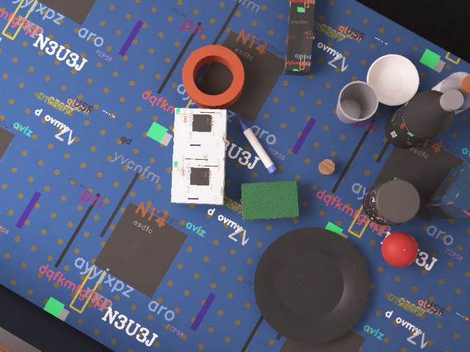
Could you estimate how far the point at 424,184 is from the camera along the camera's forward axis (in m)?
1.29

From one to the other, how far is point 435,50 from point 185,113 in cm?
49.9

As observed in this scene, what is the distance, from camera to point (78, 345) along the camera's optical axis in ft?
3.88

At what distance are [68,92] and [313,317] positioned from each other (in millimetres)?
635

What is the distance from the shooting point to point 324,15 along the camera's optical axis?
4.318ft

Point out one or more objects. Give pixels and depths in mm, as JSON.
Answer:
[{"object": "cup", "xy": [357, 102], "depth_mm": 1297}, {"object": "jar", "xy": [391, 202], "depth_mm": 1166}]

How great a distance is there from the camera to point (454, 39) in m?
1.82

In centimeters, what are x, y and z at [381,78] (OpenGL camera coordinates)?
(28.1, 18.7, -130.1)

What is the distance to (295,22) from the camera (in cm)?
127.6

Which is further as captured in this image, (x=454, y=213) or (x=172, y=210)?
(x=172, y=210)

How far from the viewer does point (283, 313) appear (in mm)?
1264

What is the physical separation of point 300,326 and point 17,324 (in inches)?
19.73

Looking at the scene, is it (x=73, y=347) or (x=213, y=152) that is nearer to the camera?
(x=73, y=347)

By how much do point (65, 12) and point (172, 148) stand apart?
0.34 m

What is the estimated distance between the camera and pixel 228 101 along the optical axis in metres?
1.26

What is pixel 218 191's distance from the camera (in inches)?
48.32

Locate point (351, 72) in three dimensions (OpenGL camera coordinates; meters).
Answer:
(0.224, 0.199, -1.307)
